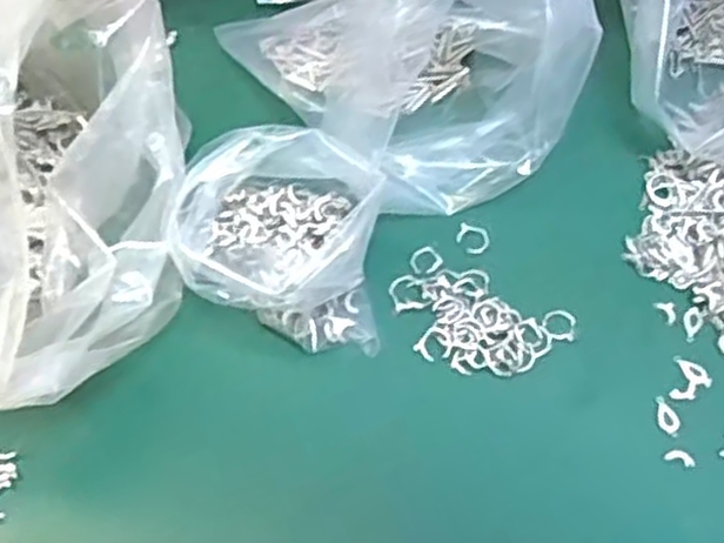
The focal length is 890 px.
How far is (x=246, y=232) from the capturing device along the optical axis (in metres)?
0.455

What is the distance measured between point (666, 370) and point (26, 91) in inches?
16.31

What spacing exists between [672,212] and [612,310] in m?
0.076

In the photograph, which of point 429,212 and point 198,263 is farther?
point 429,212

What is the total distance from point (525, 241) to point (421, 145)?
0.088m

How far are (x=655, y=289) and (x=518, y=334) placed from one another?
0.083 meters

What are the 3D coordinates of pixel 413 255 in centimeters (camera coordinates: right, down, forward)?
(2.8, -0.9, 49.3)

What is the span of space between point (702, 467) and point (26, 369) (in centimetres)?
31.5

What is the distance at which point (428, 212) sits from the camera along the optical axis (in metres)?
0.506

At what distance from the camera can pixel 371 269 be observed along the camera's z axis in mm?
488

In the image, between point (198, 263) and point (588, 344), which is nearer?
point (198, 263)

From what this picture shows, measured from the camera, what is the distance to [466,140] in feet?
1.716

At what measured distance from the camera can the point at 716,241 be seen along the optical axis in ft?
1.585

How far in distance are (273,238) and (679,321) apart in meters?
0.219

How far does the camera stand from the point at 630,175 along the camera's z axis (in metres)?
0.519

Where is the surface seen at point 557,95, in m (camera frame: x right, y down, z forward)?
(0.106, -0.095, 0.479)

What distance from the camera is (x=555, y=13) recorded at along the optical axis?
46.1 centimetres

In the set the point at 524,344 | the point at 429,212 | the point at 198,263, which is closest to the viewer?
the point at 198,263

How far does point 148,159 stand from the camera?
1.523 feet

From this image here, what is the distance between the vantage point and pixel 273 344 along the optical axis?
46.3 centimetres

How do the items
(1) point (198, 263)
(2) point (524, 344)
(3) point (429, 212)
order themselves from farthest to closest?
1. (3) point (429, 212)
2. (2) point (524, 344)
3. (1) point (198, 263)

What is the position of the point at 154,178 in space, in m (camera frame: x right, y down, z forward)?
(-0.107, -0.048, 0.460)

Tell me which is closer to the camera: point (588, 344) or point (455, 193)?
point (588, 344)
